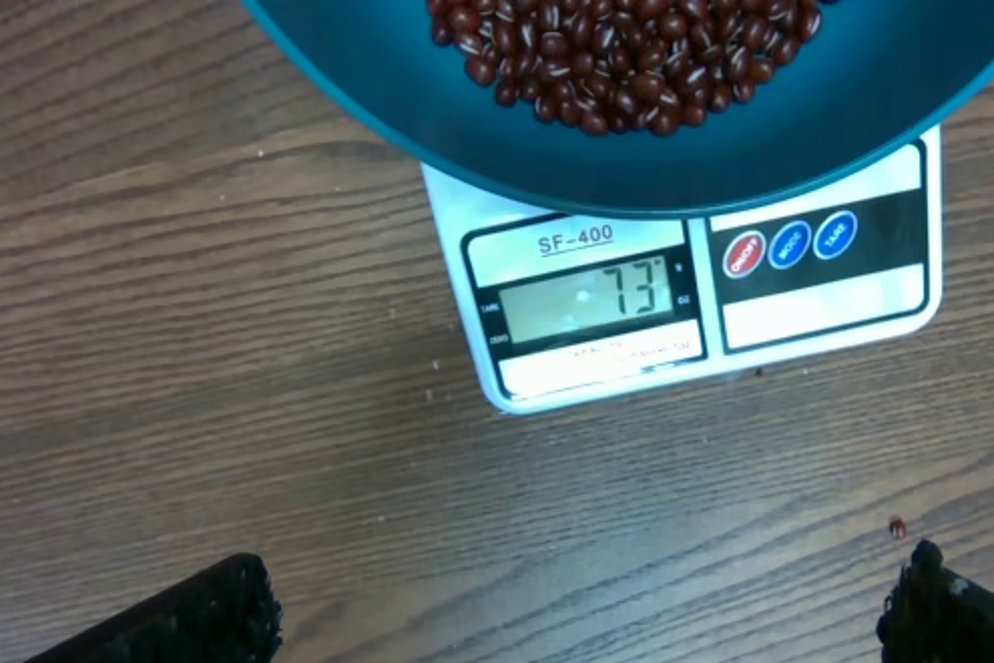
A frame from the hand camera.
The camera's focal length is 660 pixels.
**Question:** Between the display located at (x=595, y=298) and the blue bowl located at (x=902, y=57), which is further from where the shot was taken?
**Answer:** the display

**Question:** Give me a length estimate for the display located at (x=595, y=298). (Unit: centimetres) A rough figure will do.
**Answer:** 5 centimetres

